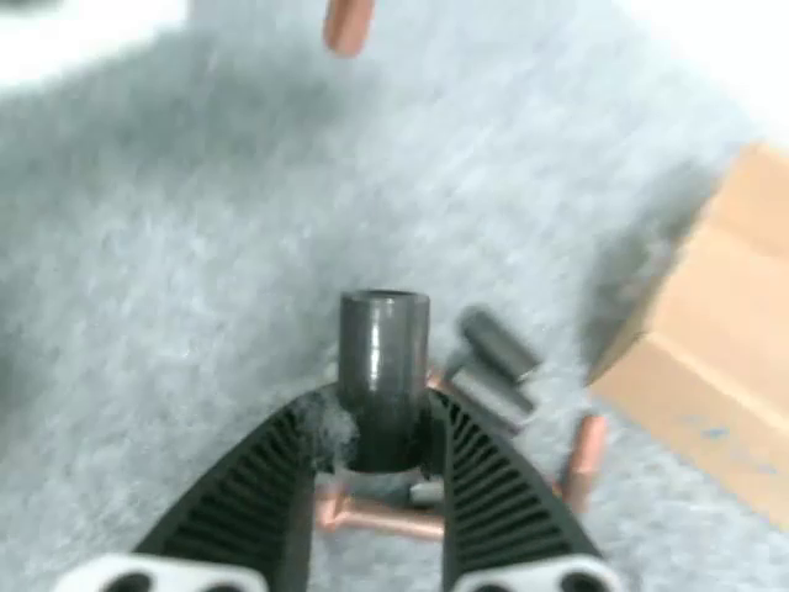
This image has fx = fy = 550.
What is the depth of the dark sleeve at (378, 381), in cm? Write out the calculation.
True size ≈ 1.8 cm
Endpoints: (338, 381), (425, 382)
Size in the image = √((425 − 338)² + (382 − 381)²) = 87 px
Depth = focal length × true size / size in the image = 550 × 1.8 / 87 = 11.4 cm
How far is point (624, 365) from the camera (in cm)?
22.1
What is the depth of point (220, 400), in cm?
21.8
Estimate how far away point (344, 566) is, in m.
0.192
